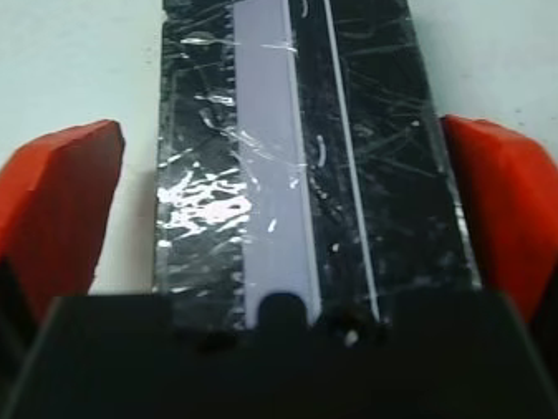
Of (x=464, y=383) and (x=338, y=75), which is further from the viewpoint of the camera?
(x=338, y=75)

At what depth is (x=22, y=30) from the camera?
0.532ft

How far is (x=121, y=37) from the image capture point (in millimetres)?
157

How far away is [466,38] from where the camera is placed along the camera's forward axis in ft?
0.45

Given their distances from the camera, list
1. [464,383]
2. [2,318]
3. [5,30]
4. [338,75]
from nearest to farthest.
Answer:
1. [464,383]
2. [2,318]
3. [338,75]
4. [5,30]

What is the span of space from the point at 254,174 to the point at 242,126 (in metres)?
0.01

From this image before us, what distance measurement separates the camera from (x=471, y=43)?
0.14m

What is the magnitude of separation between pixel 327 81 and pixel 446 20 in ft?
0.18

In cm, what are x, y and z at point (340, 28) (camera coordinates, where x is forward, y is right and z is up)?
(11.4, 1.4, 4.2)

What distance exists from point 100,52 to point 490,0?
119mm

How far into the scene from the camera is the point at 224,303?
0.314ft

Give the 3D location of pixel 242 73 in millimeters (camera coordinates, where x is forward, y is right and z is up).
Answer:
(114, -8, 31)

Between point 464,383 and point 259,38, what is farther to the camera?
point 259,38

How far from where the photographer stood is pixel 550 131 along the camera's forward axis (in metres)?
0.12

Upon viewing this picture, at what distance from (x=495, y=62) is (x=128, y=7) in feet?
0.38

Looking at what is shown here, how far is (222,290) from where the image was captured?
97 mm

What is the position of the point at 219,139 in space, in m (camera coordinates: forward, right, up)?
(0.108, -0.013, 0.015)

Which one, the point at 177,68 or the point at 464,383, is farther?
the point at 177,68

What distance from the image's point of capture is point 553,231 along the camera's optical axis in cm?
7.8

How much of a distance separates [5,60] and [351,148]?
122 millimetres

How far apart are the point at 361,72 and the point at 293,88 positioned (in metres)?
0.02

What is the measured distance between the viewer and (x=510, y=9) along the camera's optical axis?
0.14 m

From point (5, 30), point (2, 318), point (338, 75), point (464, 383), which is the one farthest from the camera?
point (5, 30)
